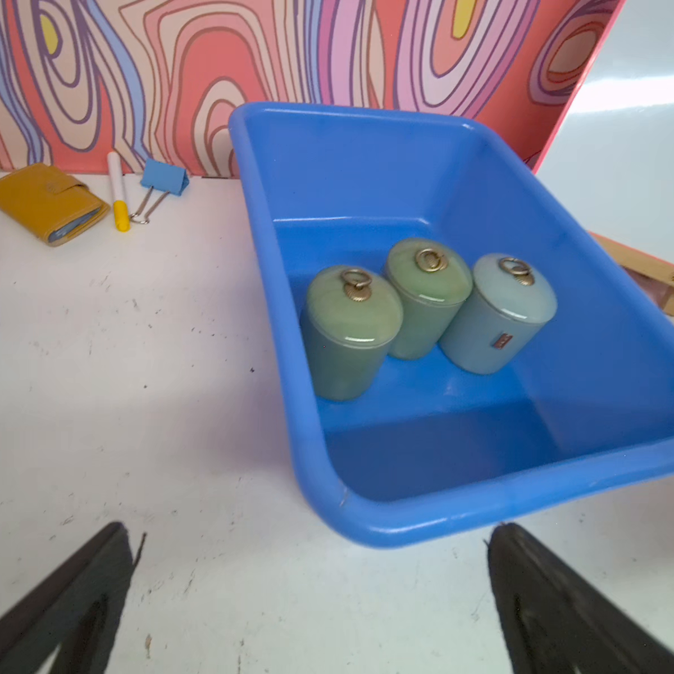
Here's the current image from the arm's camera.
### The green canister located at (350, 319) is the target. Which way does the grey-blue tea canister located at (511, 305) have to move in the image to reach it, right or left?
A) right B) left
B)

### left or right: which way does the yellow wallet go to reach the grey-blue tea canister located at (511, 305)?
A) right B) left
A)

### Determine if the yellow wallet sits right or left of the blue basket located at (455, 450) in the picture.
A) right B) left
B)

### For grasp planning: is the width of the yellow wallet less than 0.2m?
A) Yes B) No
A)

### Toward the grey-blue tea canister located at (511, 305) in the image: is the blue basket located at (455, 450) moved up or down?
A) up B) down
A)

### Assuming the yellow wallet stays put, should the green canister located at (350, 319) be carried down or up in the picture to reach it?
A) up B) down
A)

